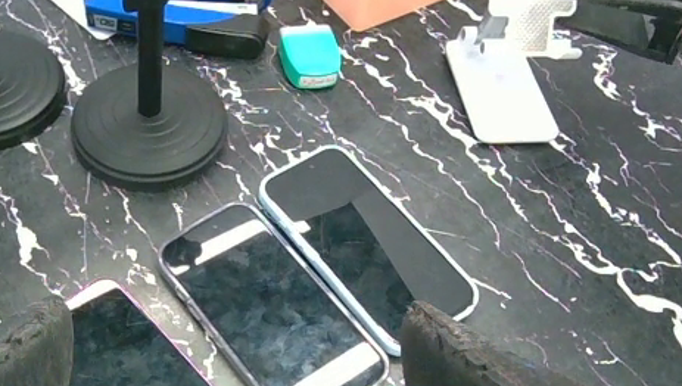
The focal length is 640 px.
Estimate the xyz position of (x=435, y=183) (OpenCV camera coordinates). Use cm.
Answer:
(6.6, -0.6, 47.7)

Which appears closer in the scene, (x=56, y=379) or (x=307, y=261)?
(x=56, y=379)

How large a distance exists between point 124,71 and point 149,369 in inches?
9.05

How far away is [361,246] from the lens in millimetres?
418

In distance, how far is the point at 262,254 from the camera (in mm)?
401

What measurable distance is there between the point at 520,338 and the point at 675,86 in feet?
0.994

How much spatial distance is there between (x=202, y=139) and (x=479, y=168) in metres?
0.205

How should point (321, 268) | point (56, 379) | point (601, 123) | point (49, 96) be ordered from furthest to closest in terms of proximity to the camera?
point (601, 123) > point (49, 96) > point (321, 268) > point (56, 379)

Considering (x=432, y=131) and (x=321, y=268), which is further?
(x=432, y=131)

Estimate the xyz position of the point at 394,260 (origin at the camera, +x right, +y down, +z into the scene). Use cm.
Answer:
(3.2, 4.4, 41.7)

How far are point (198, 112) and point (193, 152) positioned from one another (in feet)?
0.118

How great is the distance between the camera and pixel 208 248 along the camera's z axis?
396 millimetres

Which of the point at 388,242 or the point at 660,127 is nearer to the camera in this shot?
the point at 388,242

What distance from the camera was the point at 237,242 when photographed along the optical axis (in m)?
0.402

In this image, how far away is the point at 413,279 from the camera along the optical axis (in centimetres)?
41.1

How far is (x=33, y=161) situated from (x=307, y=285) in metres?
0.210

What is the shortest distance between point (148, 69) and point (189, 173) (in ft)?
0.239

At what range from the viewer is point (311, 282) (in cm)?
39.6

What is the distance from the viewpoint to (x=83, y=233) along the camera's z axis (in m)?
0.395

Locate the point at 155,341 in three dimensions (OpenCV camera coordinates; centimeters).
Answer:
(-10.7, 8.6, 35.4)

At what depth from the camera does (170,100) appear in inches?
17.71

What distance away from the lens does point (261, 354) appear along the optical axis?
36.3 centimetres

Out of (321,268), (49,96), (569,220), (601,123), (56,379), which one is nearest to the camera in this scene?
(56,379)
